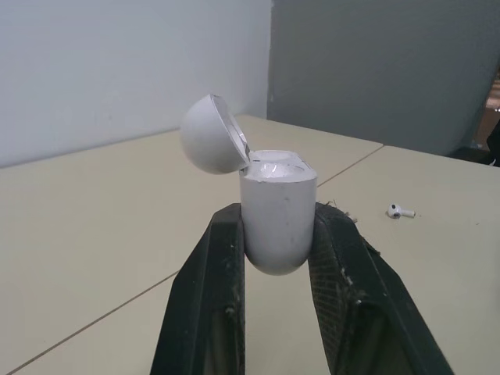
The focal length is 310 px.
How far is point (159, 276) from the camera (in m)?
0.262
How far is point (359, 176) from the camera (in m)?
0.462
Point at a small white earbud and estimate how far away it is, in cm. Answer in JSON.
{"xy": [394, 211], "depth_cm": 34.4}
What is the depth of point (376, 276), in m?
0.063
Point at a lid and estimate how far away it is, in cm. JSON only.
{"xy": [212, 138], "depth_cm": 7.5}
